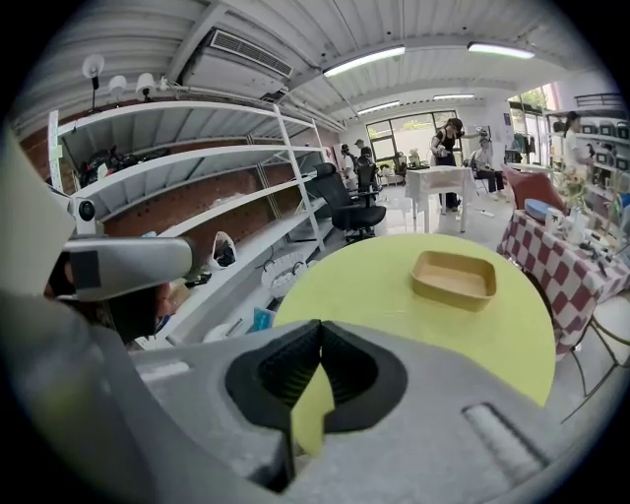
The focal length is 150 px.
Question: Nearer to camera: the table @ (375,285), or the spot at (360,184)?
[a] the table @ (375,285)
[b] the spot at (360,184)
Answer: [a] the table @ (375,285)

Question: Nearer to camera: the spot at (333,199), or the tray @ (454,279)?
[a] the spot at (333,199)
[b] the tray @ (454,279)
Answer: [b] the tray @ (454,279)

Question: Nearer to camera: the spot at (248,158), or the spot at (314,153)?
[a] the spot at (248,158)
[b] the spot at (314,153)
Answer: [a] the spot at (248,158)

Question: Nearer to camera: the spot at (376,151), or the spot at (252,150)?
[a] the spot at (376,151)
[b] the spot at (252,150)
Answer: [b] the spot at (252,150)

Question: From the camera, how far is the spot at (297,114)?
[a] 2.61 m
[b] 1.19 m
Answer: [a] 2.61 m

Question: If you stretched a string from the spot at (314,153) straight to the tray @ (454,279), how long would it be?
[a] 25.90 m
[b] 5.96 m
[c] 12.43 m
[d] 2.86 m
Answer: [d] 2.86 m

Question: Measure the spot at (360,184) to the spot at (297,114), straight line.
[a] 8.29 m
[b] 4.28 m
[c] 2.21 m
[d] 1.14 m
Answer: [c] 2.21 m

